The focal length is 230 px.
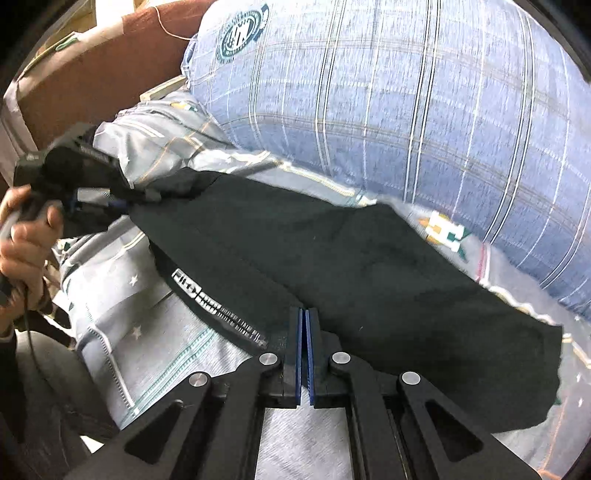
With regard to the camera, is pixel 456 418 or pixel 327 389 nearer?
pixel 456 418

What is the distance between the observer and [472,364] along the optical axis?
0.126 metres

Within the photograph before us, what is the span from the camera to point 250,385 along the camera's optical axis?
0.061 m

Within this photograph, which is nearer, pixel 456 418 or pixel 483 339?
pixel 456 418

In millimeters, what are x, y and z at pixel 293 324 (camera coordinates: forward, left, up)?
(100, 3, -32)

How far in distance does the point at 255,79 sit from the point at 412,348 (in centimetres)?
49.9

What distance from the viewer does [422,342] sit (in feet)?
0.499

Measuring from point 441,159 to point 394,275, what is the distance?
0.652 feet

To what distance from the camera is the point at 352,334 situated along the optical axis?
0.165 m

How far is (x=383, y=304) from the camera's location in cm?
17.8

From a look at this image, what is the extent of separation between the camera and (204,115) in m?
0.442

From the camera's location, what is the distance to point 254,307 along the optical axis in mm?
149

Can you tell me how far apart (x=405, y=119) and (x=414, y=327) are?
0.276 m

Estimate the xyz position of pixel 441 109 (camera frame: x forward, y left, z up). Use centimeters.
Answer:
(22.2, -19.4, 20.0)

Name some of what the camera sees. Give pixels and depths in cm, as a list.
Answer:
- grey bed sheet [147,332]: 18.8 cm

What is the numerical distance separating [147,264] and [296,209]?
0.204m

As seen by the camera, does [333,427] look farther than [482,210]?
No

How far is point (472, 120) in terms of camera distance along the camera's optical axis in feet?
0.663
